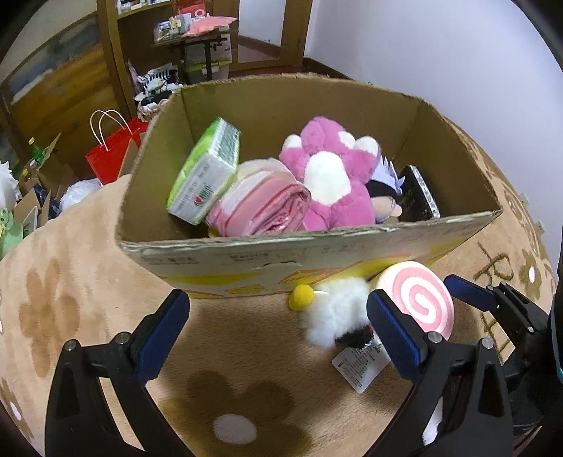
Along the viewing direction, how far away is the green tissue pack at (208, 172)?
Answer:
11.7cm
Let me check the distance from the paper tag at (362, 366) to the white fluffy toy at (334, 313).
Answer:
6.6cm
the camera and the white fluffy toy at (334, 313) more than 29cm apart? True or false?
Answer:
false
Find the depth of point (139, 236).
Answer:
9.0cm
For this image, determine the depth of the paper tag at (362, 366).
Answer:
14.1cm
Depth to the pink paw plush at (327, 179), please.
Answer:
14.0cm
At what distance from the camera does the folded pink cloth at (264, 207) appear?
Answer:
9.8cm
